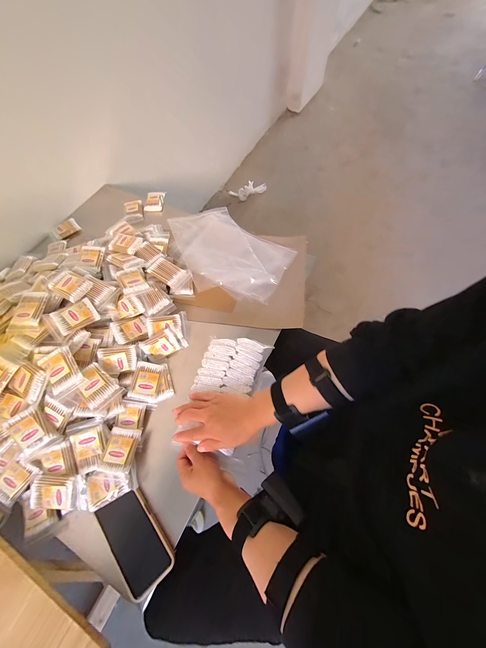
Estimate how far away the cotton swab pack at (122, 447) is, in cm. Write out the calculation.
Endpoints: (128, 429), (112, 472)
Real size ≈ 8.7 cm
Size in pixels = √((128 - 112)² + (472 - 429)²) = 46 px
Focal length ≈ 230 px
Depth = focal length · real size / size in pixels = 230 · 8.7 / 46 = 43.5 cm
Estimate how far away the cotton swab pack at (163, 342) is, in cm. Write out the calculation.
Endpoints: (143, 353), (182, 332)
Real size ≈ 10.0 cm
Size in pixels = √((182 - 143)² + (353 - 332)²) = 44 px
Depth = focal length · real size / size in pixels = 230 · 10.0 / 44 = 52.3 cm
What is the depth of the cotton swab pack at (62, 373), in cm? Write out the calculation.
Endpoints: (50, 352), (70, 391)
Real size ≈ 8.1 cm
Size in pixels = √((70 - 50)² + (391 - 352)²) = 44 px
Depth = focal length · real size / size in pixels = 230 · 8.1 / 44 = 42.3 cm
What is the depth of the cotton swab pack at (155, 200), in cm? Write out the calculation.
Endpoints: (144, 211), (165, 193)
Real size ≈ 9.3 cm
Size in pixels = √((165 - 144)² + (211 - 193)²) = 28 px
Depth = focal length · real size / size in pixels = 230 · 9.3 / 28 = 76.4 cm
